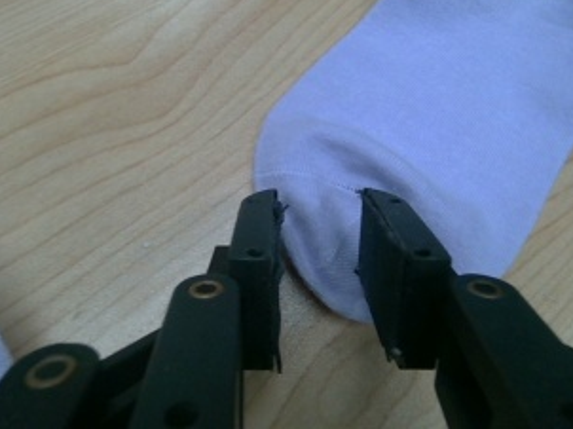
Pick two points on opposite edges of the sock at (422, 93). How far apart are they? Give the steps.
True size ≈ 8.1 cm
Opposite edges: (344, 38), (549, 184)
Size in the image = √((549 − 344)² + (184 − 38)²) = 252 px
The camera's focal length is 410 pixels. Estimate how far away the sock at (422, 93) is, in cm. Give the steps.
Depth = focal length × true size / size in the image = 410 × 8.1 / 252 = 13.2 cm
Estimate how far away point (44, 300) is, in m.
0.105
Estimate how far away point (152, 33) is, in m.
0.141
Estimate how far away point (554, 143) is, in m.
0.131
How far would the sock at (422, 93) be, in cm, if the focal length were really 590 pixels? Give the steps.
Depth = focal length × true size / size in the image = 590 × 8.1 / 252 = 19.0 cm
